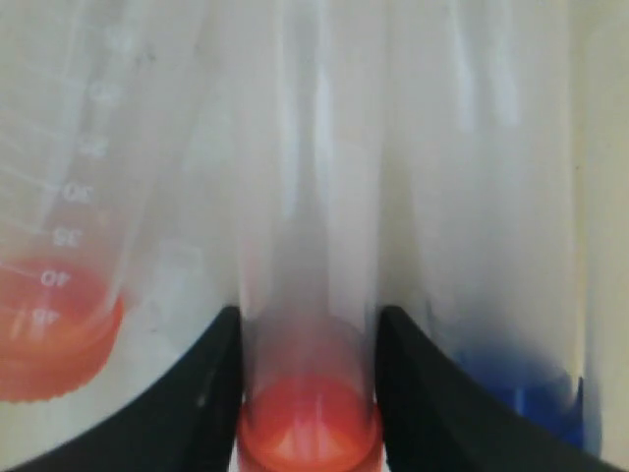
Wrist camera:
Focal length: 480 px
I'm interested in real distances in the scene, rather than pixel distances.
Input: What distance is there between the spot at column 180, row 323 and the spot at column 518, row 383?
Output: About 0.084 m apart.
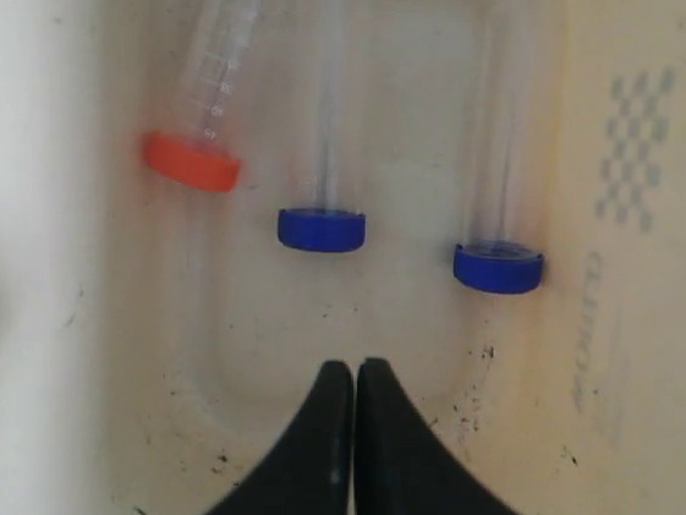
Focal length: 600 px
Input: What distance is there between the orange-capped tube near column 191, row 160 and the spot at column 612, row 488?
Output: About 0.176 m apart.
